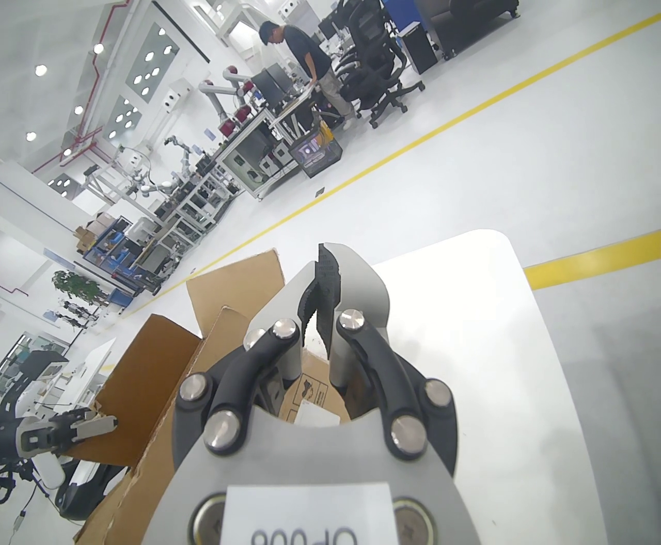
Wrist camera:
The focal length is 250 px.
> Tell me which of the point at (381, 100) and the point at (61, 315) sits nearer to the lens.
point at (381, 100)
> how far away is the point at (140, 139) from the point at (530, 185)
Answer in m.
7.10
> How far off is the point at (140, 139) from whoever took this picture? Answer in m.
5.39
